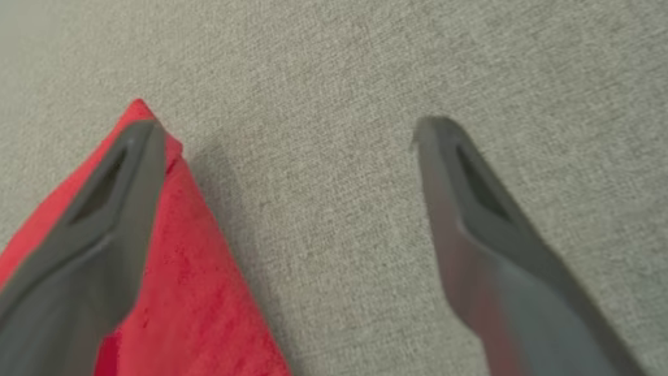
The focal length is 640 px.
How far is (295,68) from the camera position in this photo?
0.716 feet

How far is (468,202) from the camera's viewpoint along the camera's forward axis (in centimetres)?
9.1

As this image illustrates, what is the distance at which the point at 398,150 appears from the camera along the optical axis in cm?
18.7

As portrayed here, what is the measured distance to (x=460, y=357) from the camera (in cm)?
16.7

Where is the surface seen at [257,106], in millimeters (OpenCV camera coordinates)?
(-26, -29, 224)

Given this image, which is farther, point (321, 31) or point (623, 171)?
point (321, 31)

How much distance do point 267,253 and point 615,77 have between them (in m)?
0.11

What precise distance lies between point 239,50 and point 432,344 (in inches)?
5.05

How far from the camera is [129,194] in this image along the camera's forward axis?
8.9 centimetres

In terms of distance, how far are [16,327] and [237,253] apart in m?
0.14

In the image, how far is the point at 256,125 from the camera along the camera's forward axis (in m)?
0.22

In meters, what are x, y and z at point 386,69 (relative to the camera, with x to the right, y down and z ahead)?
(0.016, -0.036, 0.195)

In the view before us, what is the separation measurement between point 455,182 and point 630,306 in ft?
0.24

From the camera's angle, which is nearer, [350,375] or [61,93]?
[350,375]

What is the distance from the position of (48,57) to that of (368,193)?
0.25 meters

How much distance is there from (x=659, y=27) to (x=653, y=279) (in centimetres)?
5.7

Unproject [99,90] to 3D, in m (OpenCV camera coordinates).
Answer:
(-0.112, -0.046, 0.298)

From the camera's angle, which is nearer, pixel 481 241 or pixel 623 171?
pixel 481 241

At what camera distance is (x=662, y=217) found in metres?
0.15

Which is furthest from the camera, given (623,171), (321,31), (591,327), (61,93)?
(61,93)

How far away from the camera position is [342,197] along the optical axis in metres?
0.19

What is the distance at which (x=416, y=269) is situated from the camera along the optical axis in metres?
0.18

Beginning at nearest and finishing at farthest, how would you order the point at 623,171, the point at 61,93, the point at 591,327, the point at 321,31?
the point at 591,327
the point at 623,171
the point at 321,31
the point at 61,93
